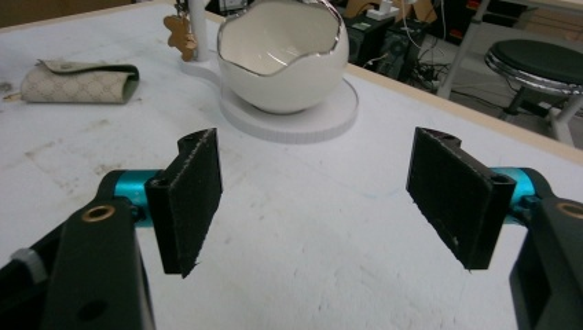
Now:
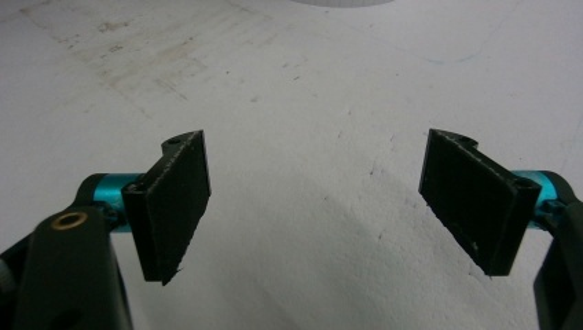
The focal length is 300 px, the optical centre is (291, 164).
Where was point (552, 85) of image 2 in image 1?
hidden
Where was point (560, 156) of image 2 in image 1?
[460, 282]
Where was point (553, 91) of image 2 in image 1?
hidden
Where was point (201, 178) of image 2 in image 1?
on the gripper
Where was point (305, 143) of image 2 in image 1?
[269, 283]
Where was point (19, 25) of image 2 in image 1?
[25, 170]
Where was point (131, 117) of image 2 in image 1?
hidden
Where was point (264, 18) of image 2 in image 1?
[235, 157]
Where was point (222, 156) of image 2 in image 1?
[201, 299]
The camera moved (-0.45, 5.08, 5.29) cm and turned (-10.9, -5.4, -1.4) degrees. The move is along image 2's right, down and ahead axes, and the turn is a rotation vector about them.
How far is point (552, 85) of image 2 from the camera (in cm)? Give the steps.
Match in image 1: hidden, so can't triangulate
Depth ≈ 19.1 cm
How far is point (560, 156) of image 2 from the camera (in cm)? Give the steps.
Match in image 1: (460, 282)
Lens distortion: small
Corrected for the turn = (460, 282) rotated by (10.9, 5.4, 1.4) degrees = (486, 229)
Parallax in x = 486 − 560 = -74 px
Pixels from centre = 486 − 291 = 195 px
Depth = (focal length × move right − pixels from centre × move ahead) / parallax = (300 × (-0.45) − 195 × 5.29) / (-74) = (-135 − 1031.55) / (-74) = -1166.55 / (-74) = 15.8 cm
